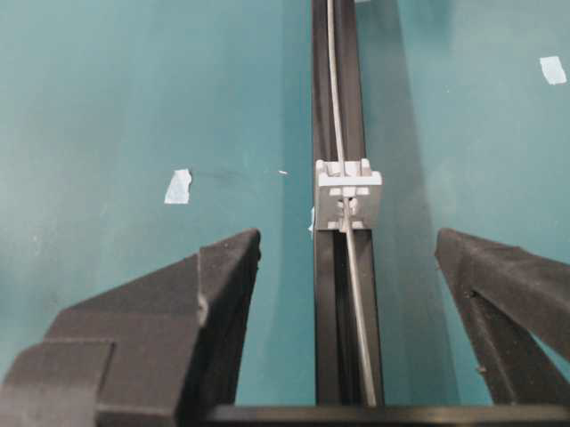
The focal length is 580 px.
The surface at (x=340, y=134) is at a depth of 22 centimeters.
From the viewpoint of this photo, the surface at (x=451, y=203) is 24 centimeters away.
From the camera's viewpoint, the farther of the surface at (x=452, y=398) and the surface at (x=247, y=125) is the surface at (x=247, y=125).
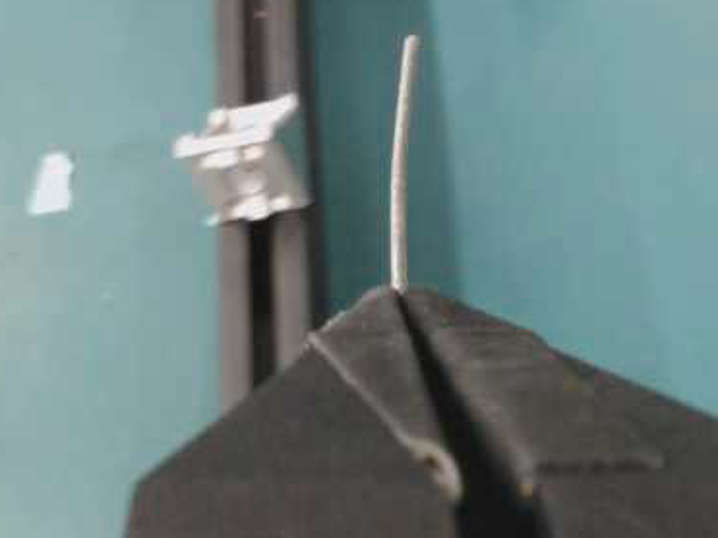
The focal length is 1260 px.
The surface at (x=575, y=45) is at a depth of 31 centimeters.
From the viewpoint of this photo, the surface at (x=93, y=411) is 30 centimeters away.
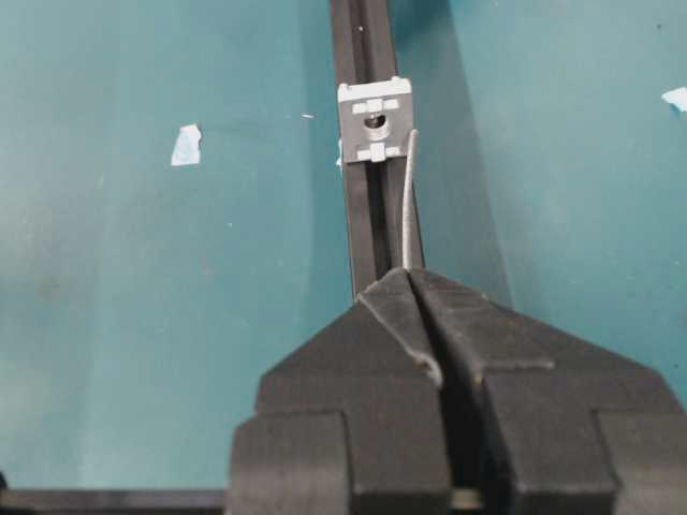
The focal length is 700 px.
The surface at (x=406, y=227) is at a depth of 19 centimeters.
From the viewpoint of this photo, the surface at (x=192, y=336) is 22 centimeters away.
